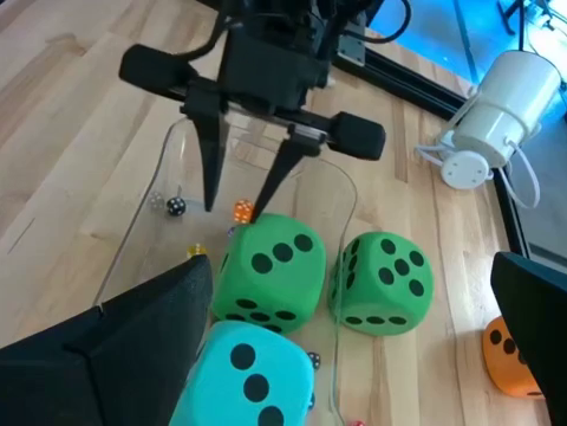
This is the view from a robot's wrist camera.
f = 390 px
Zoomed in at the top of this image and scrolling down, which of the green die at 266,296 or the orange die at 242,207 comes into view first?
the orange die
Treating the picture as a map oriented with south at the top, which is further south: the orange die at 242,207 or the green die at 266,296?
the orange die
